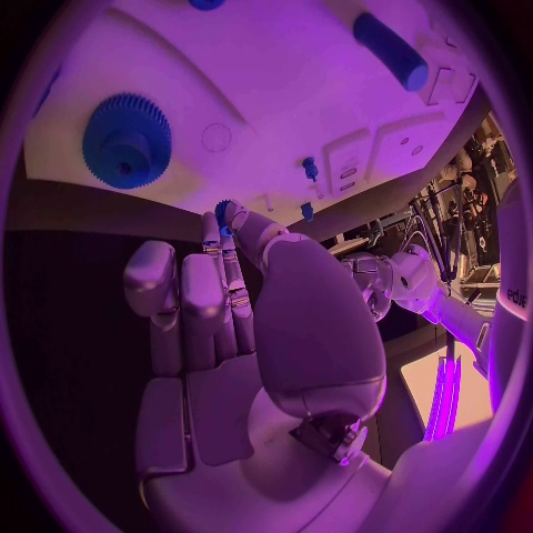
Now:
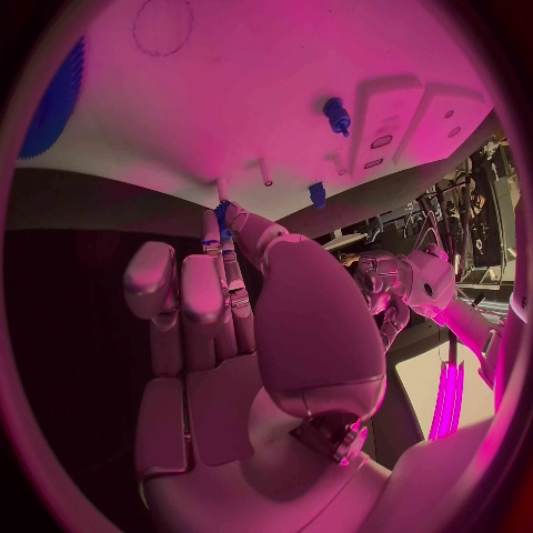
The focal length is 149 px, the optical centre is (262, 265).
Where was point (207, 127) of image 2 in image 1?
[233, 181]
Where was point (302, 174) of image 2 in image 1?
[294, 199]
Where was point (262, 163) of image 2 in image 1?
[266, 197]
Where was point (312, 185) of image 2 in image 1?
[303, 205]
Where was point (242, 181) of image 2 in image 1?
[253, 207]
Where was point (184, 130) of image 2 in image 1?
[221, 183]
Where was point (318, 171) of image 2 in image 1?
[306, 195]
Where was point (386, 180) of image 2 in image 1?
[368, 193]
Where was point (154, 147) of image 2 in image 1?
[202, 191]
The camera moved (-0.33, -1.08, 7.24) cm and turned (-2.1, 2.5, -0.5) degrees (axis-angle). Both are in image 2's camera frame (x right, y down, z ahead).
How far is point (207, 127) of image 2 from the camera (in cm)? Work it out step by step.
Same point in image 1: (233, 181)
Lens distortion: too large to triangulate
Depth by eye ≈ 7.1 cm
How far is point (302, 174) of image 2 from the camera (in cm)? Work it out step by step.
Same point in image 1: (294, 199)
Lens distortion: too large to triangulate
Depth by eye ≈ 15.1 cm
